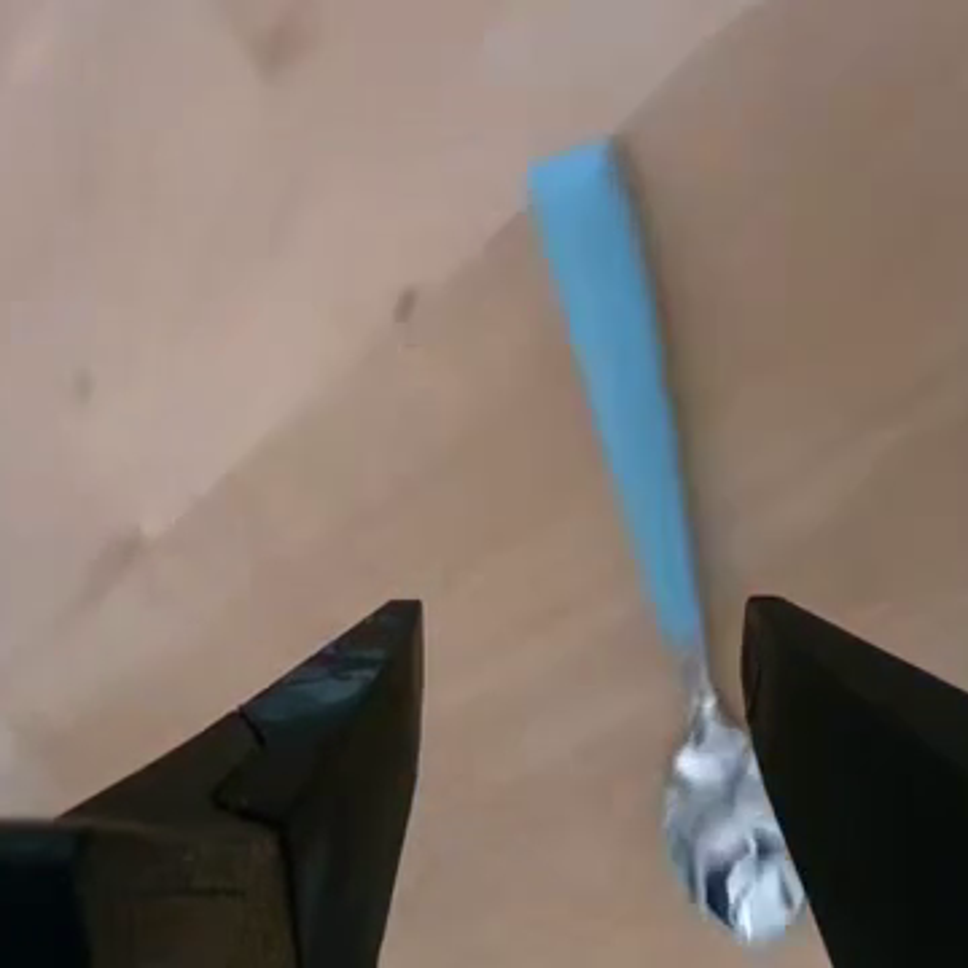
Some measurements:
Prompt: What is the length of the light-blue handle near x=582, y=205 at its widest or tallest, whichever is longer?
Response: About 0.091 meters.

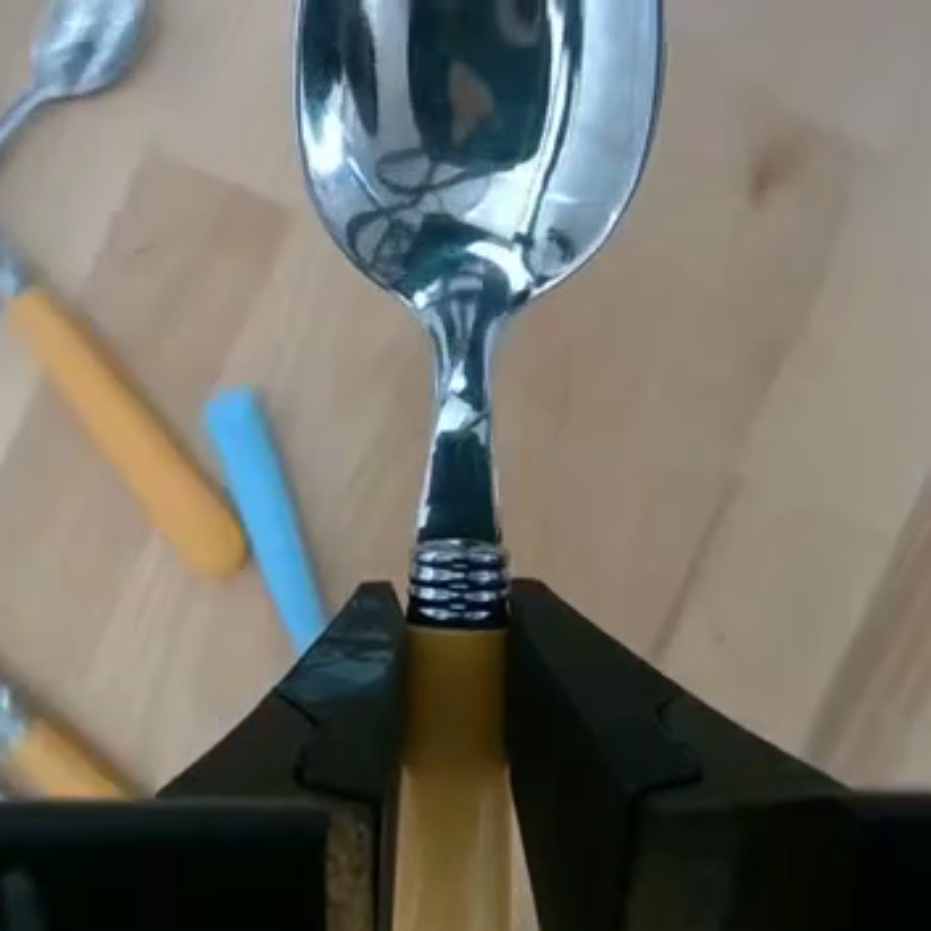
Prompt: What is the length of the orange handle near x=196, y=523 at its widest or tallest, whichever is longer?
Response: About 0.098 meters.

